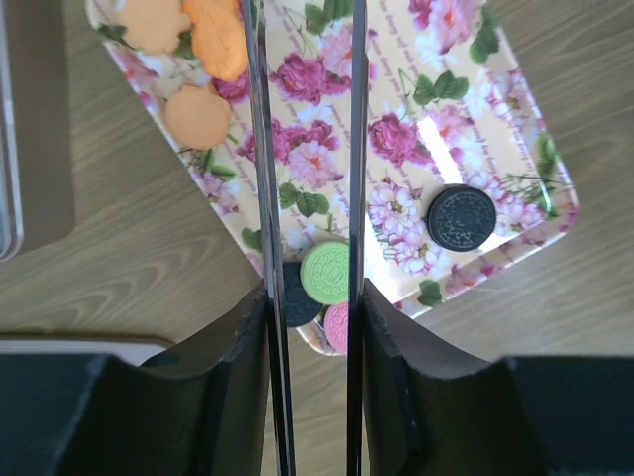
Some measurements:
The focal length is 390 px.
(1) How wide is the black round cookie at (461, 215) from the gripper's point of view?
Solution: 46 millimeters
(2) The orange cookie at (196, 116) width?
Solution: 41 millimeters
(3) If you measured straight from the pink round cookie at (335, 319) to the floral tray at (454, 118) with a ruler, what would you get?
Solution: 163 millimeters
